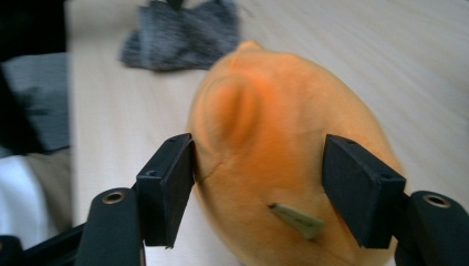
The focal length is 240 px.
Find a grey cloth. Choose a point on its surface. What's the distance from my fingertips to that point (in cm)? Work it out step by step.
Where the fingertips would meet: at (253, 151), depth ≈ 11.2 cm
Grey cloth: at (180, 30), depth ≈ 27.3 cm
Ahead = object depth - fingertip depth = 27.3 - 11.2 = 16.1 cm
Right of the fingertips ≈ -6.9 cm
Down from the fingertips ≈ -12.6 cm
Straight-line distance = √(ahead² + right² + down²) = √(16.1² + (-6.9)² + (-12.6)²) = 21.6 cm
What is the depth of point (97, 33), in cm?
35.0
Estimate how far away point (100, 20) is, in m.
0.372
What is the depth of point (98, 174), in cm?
21.3
